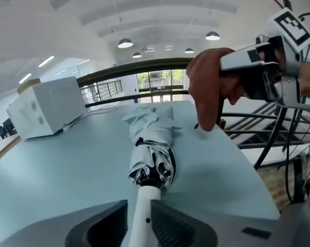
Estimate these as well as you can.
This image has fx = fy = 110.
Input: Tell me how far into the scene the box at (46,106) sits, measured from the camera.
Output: roughly 33.7 centimeters
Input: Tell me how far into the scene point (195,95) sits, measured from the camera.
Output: roughly 18.3 centimeters
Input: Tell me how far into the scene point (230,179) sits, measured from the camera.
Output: roughly 15.9 centimeters
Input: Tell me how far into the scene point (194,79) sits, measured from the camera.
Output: roughly 17.9 centimeters
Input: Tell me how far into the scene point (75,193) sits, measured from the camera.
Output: roughly 13.5 centimeters
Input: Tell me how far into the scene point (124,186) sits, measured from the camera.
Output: roughly 15.8 centimeters
